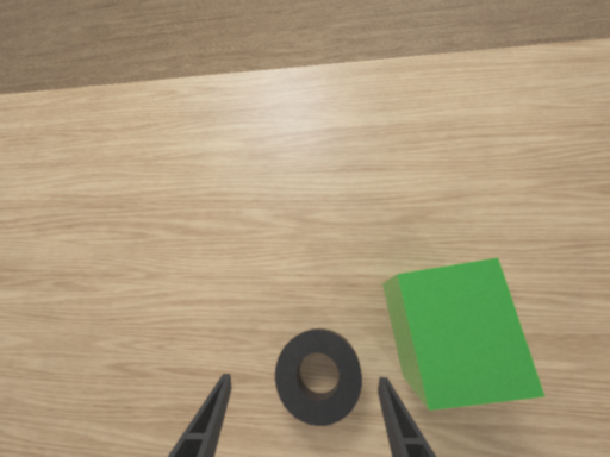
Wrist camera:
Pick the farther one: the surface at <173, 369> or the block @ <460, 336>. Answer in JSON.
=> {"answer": "surface at <173, 369>"}
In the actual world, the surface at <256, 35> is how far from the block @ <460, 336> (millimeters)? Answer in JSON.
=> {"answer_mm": 1397}
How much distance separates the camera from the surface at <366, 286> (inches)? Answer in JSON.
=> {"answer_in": 9.7}
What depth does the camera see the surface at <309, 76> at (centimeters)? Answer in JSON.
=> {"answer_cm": 31.0}
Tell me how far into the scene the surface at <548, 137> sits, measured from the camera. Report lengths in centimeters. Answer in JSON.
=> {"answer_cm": 25.7}
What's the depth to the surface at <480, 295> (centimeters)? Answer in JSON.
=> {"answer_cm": 16.2}
